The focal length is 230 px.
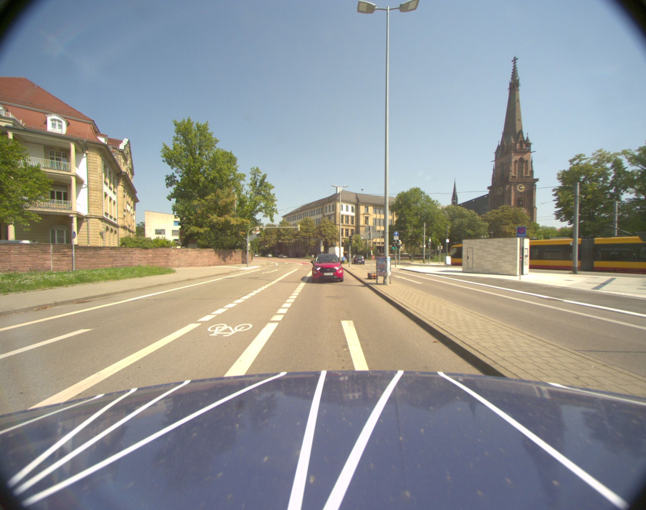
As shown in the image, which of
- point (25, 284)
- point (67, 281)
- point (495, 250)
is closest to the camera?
point (25, 284)

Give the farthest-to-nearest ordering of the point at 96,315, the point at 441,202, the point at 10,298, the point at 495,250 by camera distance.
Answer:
the point at 441,202, the point at 495,250, the point at 10,298, the point at 96,315

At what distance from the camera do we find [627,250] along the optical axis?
19.3m

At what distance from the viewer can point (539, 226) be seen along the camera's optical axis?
259ft

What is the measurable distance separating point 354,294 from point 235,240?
1014 inches

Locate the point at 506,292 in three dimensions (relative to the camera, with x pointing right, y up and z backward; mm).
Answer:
(8018, -1526, -10011)

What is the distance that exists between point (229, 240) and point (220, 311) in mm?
26277

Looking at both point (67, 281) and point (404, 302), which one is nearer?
point (404, 302)

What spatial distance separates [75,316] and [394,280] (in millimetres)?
13545

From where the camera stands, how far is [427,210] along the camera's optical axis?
6254 centimetres

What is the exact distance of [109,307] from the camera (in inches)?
310

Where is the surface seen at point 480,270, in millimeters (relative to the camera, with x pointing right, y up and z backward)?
(12533, -997, -18188)

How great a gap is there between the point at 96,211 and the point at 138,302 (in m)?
30.6

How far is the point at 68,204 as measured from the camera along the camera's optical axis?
3085 centimetres

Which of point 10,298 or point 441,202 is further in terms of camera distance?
point 441,202

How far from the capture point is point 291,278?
53.7 feet

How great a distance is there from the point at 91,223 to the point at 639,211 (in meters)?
79.3

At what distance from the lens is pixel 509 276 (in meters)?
16.3

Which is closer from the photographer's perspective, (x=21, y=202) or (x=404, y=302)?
(x=404, y=302)

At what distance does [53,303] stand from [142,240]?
17572mm

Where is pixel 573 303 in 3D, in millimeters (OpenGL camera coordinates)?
(8572, -1565, -7804)

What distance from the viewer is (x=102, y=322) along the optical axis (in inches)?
235

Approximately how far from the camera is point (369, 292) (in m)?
9.40
